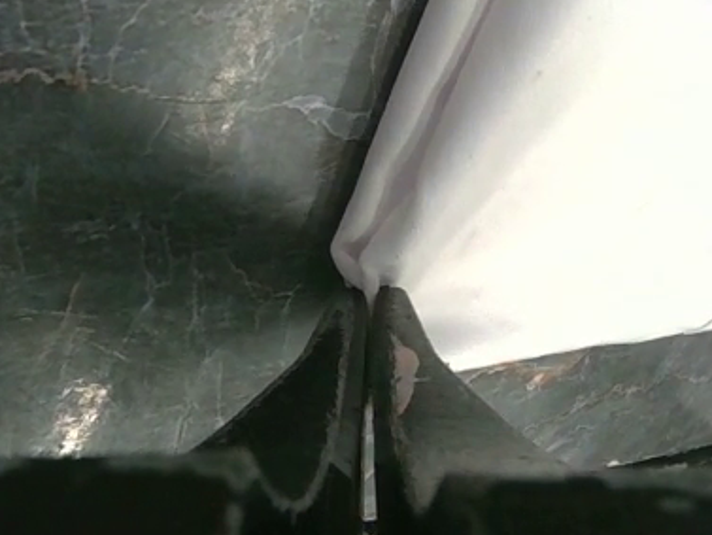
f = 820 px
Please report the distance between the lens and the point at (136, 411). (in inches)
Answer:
approximately 5.3 inches
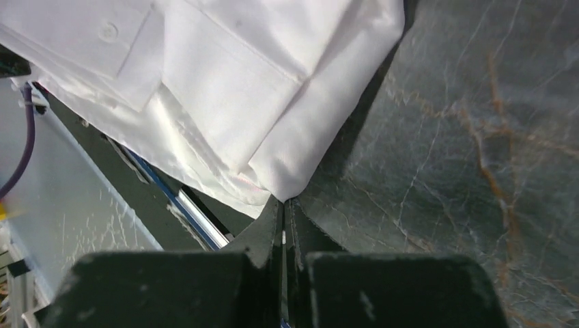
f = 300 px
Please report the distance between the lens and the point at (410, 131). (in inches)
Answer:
approximately 5.0 inches
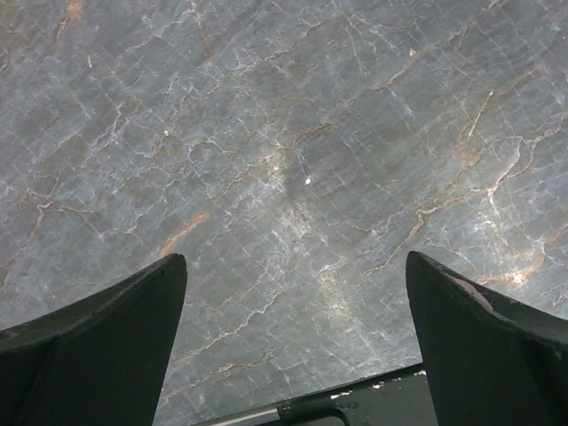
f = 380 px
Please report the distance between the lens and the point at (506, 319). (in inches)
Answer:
approximately 3.2 inches
